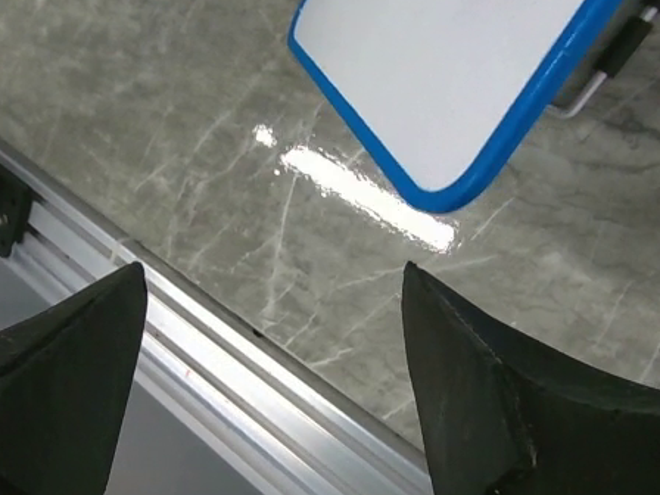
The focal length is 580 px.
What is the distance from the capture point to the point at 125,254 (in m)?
0.426

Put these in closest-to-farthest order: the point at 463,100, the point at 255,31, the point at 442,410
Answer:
the point at 442,410 < the point at 463,100 < the point at 255,31

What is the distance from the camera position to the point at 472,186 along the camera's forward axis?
0.471 feet

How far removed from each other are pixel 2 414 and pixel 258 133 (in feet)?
0.980

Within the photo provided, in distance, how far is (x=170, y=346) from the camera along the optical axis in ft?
1.373

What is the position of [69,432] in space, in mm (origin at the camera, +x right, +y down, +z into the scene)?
(-45, 32, 99)

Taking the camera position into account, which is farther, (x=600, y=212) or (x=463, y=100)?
(x=600, y=212)

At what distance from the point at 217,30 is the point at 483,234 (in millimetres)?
211

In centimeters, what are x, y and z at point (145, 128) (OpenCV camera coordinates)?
(-13.3, -8.5, 40.3)

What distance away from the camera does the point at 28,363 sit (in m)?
0.084

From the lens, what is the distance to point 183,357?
1.358ft

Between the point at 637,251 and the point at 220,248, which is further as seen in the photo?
the point at 220,248

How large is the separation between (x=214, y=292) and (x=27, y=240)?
8.04 inches

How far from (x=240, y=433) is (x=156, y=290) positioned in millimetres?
117

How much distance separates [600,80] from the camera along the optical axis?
0.871 feet

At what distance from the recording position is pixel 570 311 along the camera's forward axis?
291 millimetres

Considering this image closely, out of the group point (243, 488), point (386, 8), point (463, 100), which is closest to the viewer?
point (463, 100)

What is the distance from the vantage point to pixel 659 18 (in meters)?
0.255

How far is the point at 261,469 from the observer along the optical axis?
39.3cm

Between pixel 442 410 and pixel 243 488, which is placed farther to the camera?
pixel 243 488

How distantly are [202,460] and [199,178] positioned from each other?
0.200 metres

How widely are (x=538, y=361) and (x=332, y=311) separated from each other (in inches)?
10.52

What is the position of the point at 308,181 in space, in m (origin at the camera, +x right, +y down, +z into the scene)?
(-0.013, -0.040, 0.347)
